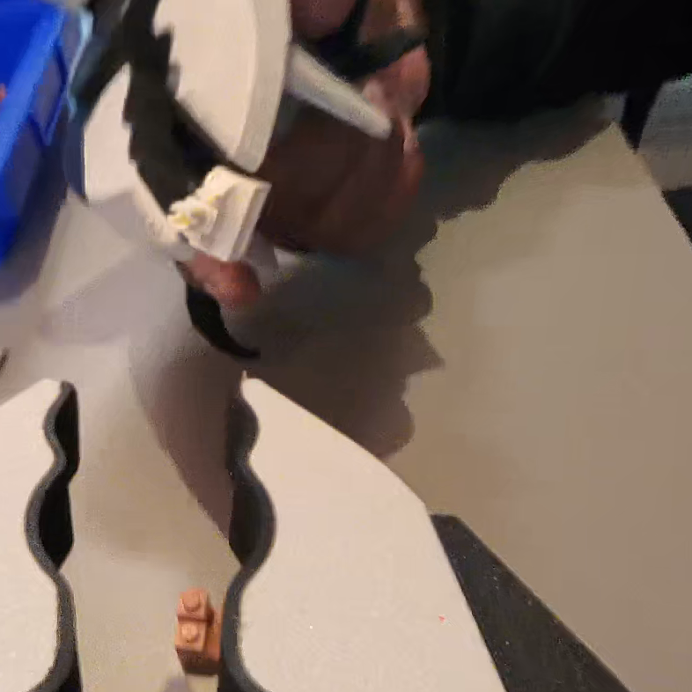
Q: The grey table near (592,426) closer than 16 centimetres to the lens?
1) No 2) Yes
A: 1) No
Q: Does the small orange-brown brick near (196,632) lie farther from the camera than pixel (46,638)?
1) Yes 2) No
A: 1) Yes
Q: Can you tell me which is farther away, pixel (525,613) or pixel (684,371)?
1) pixel (525,613) 2) pixel (684,371)
A: 2) pixel (684,371)
